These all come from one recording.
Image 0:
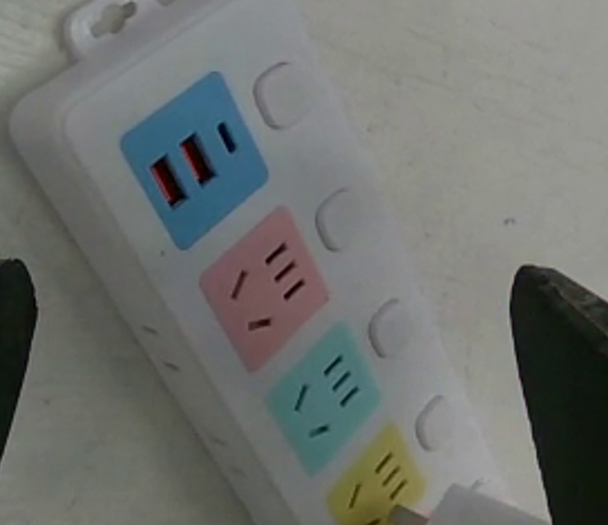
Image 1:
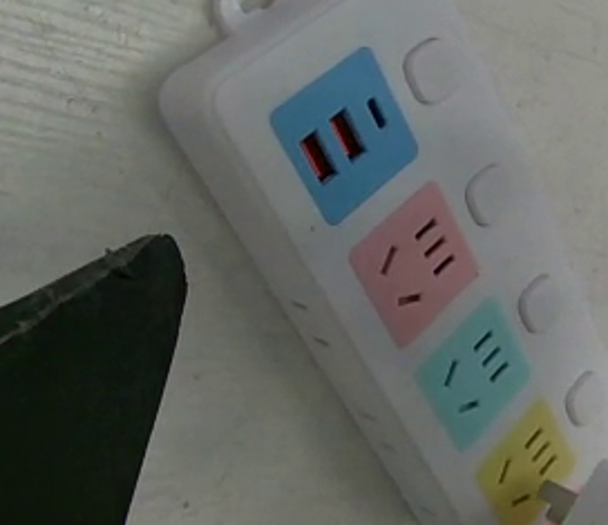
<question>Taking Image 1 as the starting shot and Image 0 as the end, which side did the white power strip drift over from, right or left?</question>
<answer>Right</answer>
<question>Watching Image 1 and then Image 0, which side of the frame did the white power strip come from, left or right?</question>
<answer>Right</answer>
